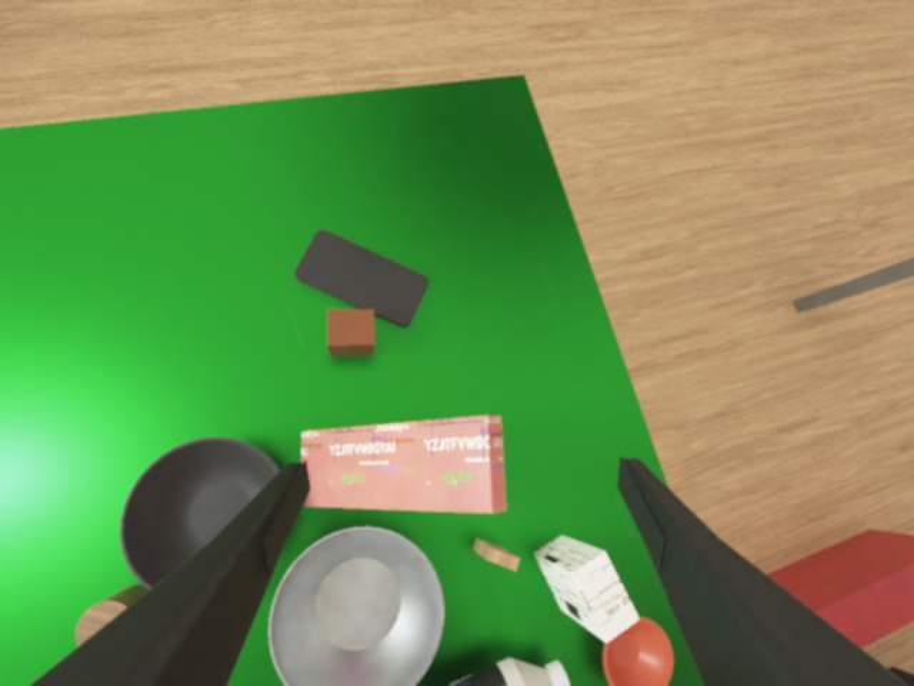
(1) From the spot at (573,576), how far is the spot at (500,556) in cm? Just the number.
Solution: 7.3
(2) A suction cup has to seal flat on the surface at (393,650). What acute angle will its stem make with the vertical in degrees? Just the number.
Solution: 44
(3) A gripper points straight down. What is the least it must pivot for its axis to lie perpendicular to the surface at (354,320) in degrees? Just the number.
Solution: 0
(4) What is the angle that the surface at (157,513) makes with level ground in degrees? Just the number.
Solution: 44
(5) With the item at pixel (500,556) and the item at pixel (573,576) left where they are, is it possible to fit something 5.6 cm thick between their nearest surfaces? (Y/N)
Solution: N
